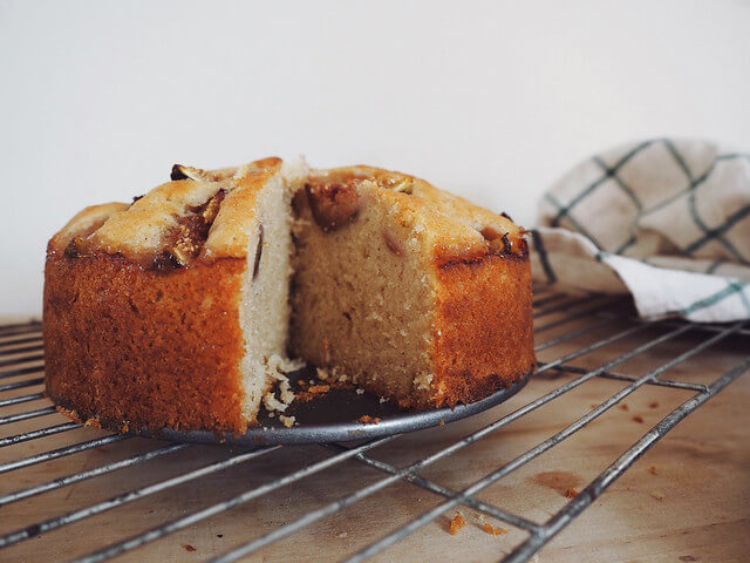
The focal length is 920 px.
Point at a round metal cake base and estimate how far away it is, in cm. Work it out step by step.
Pixel: (339, 419)
Opposite edges: (138, 433), (525, 384)
Size in the image = √((525 - 138)² + (433 - 384)²) = 390 px
Real size ≈ 14.8 cm
Depth = focal length · real size / size in the image = 920 · 14.8 / 390 = 34.9 cm
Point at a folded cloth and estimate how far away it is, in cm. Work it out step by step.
Pixel: (653, 230)
Opposite edges: (540, 221), (749, 237)
Size in the image = √((749 - 540)² + (237 - 221)²) = 210 px
Real size ≈ 13.2 cm
Depth = focal length · real size / size in the image = 920 · 13.2 / 210 = 57.8 cm
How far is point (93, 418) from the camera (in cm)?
35.4
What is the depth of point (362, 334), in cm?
41.2
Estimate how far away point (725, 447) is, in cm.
39.3
